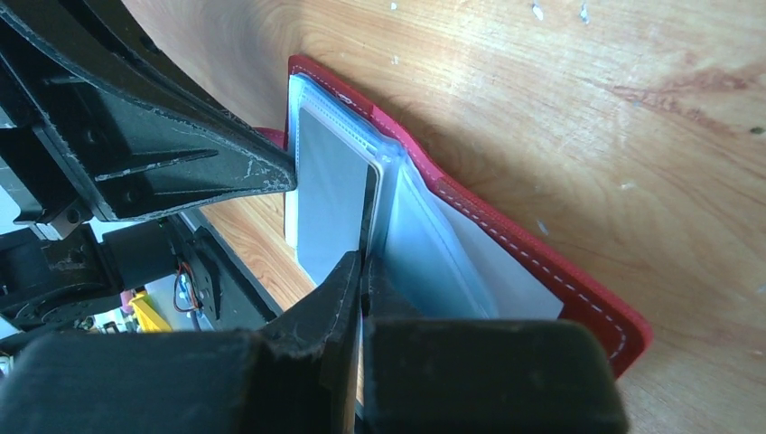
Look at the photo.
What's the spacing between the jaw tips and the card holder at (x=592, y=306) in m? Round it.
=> Around 0.08 meters
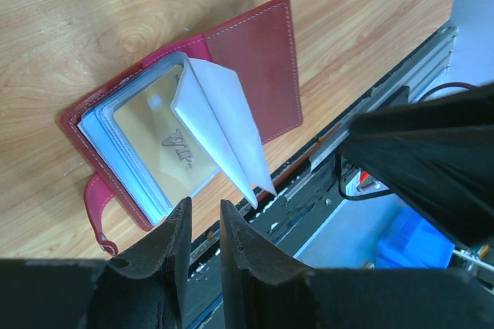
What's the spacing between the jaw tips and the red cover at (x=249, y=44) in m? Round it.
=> Around 0.11 meters
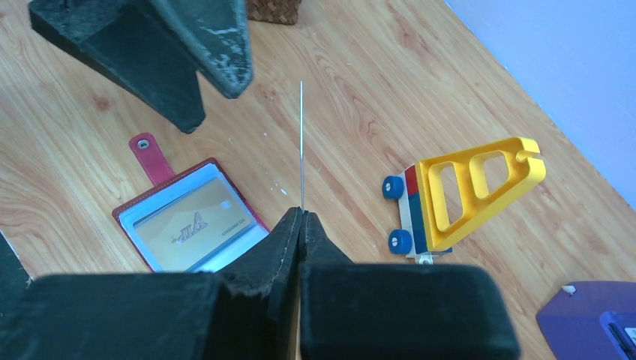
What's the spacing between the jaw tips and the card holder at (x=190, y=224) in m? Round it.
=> Around 0.18 meters
